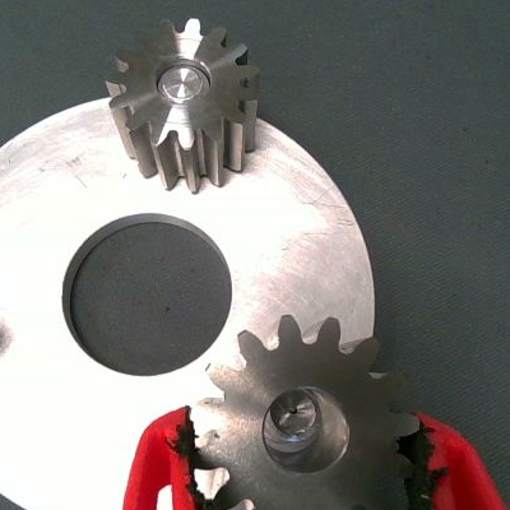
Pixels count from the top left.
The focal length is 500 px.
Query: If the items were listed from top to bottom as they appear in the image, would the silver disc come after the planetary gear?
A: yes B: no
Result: A: yes
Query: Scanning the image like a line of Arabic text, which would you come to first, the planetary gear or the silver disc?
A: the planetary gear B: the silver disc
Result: A: the planetary gear
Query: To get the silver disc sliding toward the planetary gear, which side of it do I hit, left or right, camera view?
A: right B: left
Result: B: left
